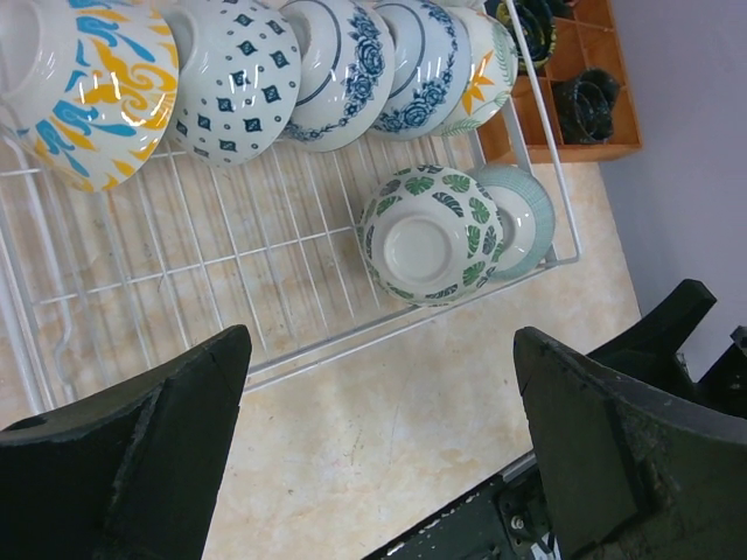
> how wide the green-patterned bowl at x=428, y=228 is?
Roughly 4.4 inches.
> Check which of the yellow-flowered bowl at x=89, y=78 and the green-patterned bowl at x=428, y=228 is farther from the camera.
The green-patterned bowl.
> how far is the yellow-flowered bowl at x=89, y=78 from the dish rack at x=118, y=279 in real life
Roughly 6.3 inches.
